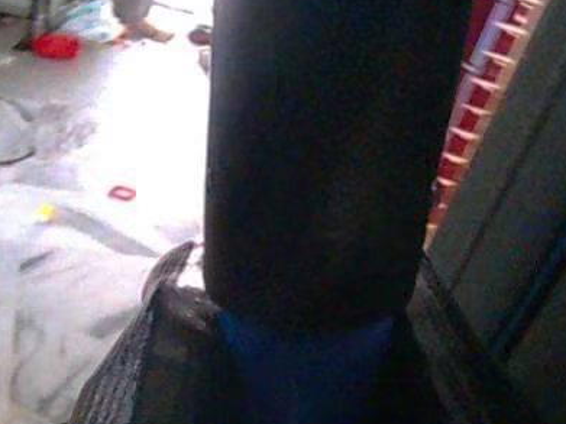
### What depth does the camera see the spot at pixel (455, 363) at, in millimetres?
roughly 65 millimetres

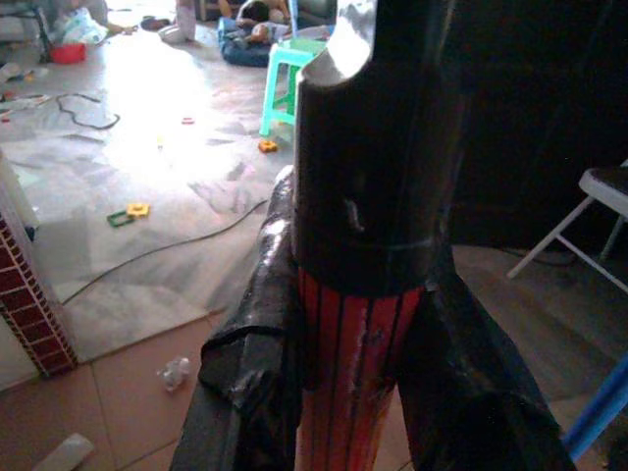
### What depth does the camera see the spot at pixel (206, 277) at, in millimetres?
roughly 1164 millimetres

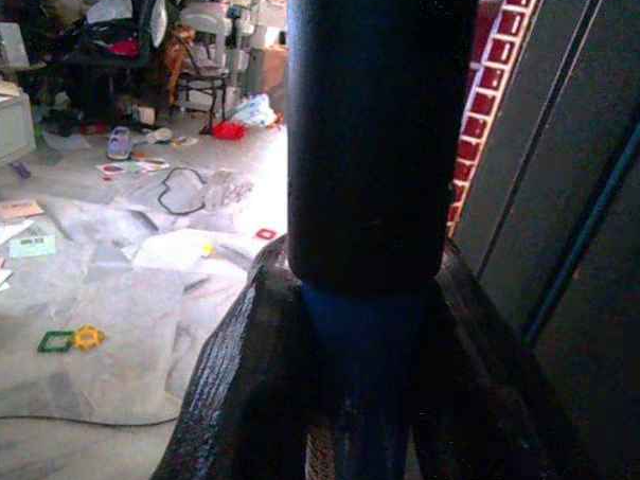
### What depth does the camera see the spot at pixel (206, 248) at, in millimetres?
roughly 1575 millimetres

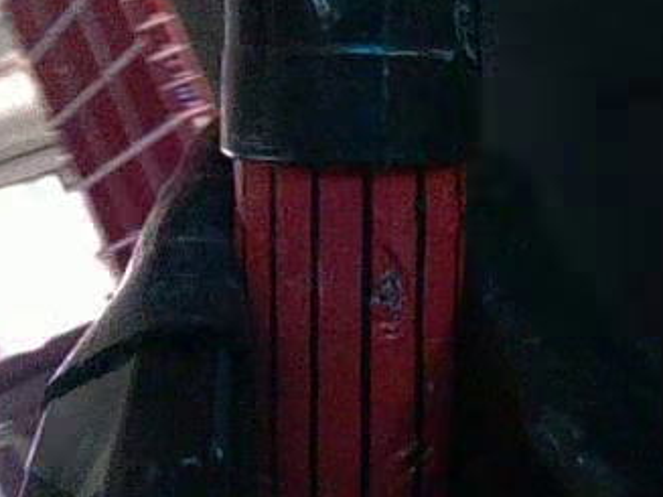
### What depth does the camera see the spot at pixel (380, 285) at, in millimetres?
roughly 67 millimetres

